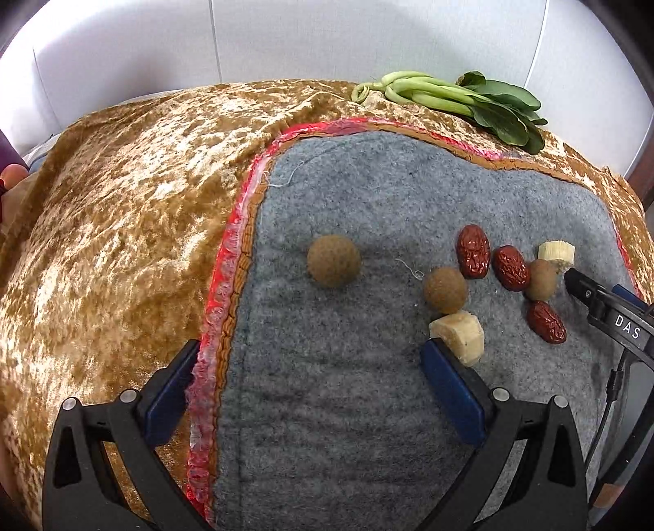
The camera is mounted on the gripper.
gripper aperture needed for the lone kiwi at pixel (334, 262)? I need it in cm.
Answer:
about 2.3 cm
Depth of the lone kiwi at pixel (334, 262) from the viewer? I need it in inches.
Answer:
about 4.0 in
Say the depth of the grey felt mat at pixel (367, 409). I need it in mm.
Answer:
about 83 mm
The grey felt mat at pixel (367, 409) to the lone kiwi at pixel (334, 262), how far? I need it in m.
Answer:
about 0.060 m
